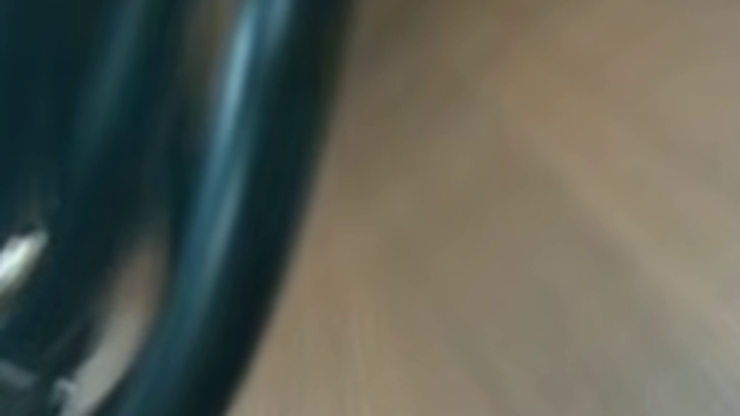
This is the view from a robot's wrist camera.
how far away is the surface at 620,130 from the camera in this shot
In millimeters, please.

Approx. 453 millimeters.

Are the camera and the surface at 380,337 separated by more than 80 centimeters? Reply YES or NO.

NO.

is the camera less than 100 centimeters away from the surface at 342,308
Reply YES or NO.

YES.

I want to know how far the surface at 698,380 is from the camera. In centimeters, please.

Approx. 30.1 centimeters.

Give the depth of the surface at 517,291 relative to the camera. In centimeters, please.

Approx. 41.9 centimeters.

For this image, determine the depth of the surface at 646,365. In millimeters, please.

Approx. 324 millimeters.

